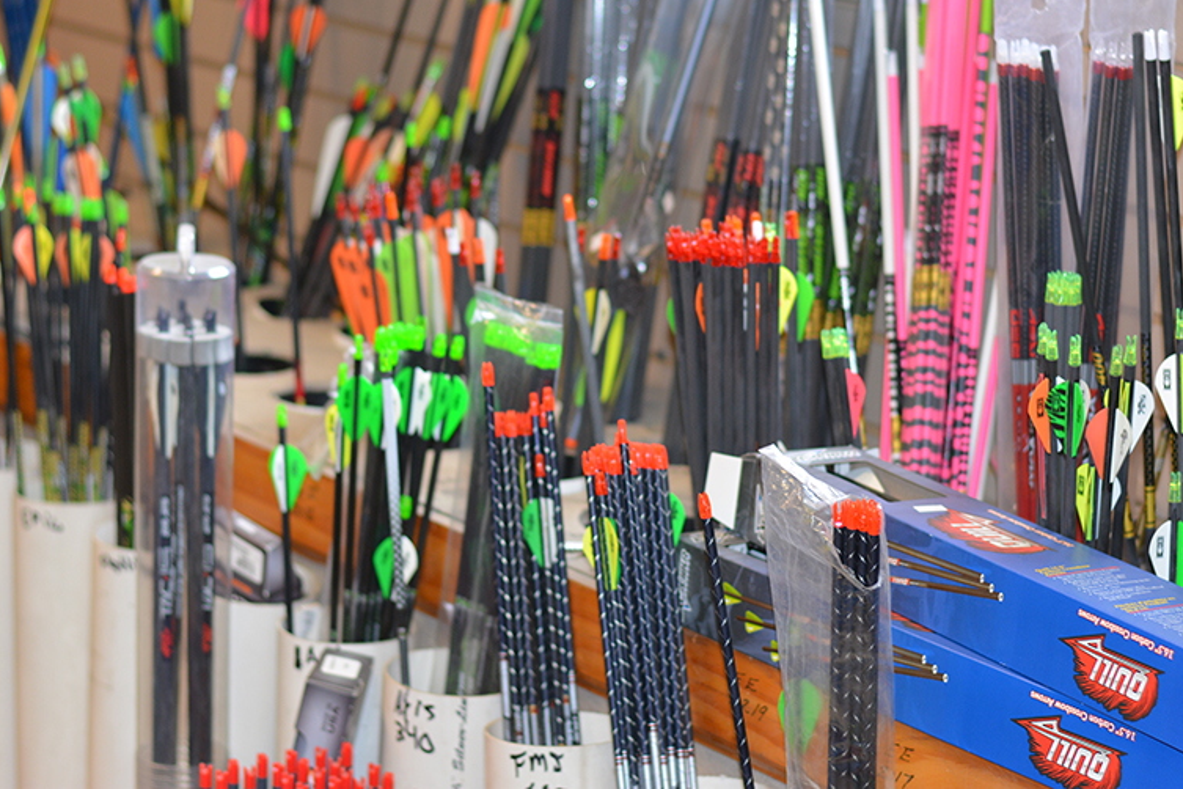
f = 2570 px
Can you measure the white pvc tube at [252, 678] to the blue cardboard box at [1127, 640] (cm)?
85.4 cm

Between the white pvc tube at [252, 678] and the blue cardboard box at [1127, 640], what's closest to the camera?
the blue cardboard box

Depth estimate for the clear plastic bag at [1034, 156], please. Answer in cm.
205.8 cm

